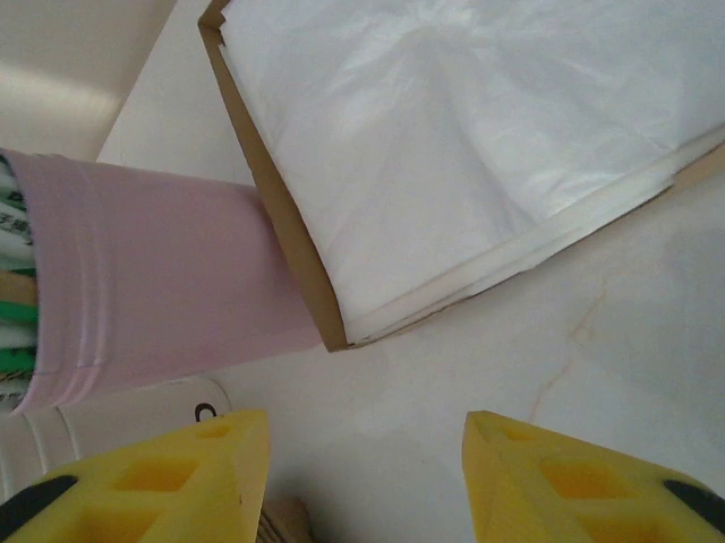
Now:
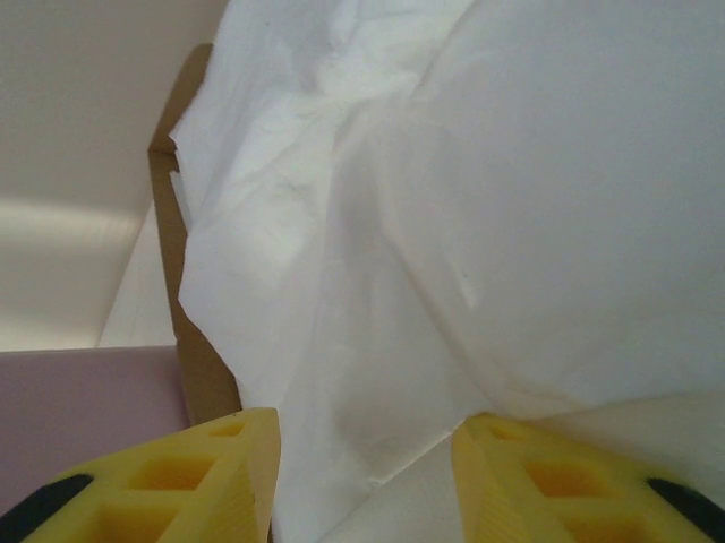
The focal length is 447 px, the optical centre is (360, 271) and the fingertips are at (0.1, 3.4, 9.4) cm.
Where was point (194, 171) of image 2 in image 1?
[250, 46]
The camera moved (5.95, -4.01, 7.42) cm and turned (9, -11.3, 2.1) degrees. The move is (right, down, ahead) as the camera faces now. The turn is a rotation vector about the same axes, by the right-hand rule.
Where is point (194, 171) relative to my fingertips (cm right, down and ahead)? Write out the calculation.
In image 1: (250, 46)
Lens distortion: small
Without the rotation = (250, 46) rotated by (-9, 11.3, -2.1) degrees = (338, 135)
Shift in x = 338 - 194 = 144 px
Pixels from centre = 338 - 360 = -22 px
Depth = (focal length * move right - pixels from centre * move ahead) / shift = (447 * 5.95 - (-22) * 7.42) / 144 = (2659.65 - (-163.24)) / 144 = 2822.89 / 144 = 19.6 cm
Right of the camera = (x - centre x) * depth / focal length = (194 - 360) * 19.6 / 447 = -7.3 cm
Down from the camera = (y - centre y) * depth / focal length = (171 - 271) * 19.6 / 447 = -4.4 cm
From the fingertips = (right, down, depth) - fingertips = (-7.3, -4.4, 19.6) - (0.1, 3.4, 9.4) = (-7.4, -7.8, 10.2) cm
If I closed now, would that point be between the fingertips? no
